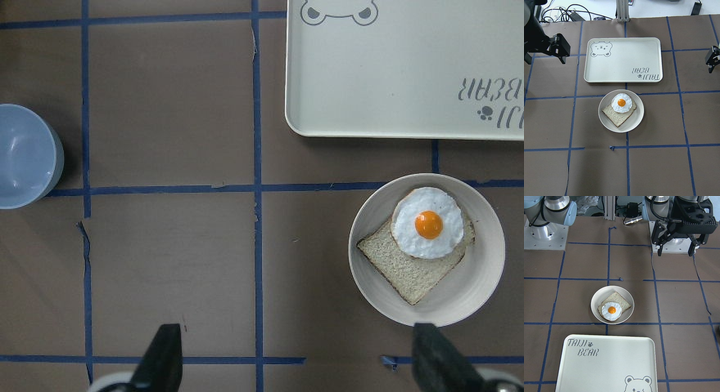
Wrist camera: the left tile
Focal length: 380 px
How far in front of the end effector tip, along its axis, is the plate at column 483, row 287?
12.7 in
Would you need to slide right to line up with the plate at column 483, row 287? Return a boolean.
true
